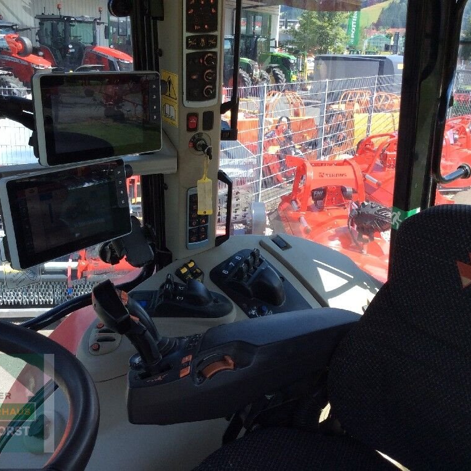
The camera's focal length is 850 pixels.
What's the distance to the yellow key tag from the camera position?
6.6 ft
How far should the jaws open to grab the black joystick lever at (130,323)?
0.2 ft
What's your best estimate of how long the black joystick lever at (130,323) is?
0.6 ft
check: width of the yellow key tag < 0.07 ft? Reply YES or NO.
NO
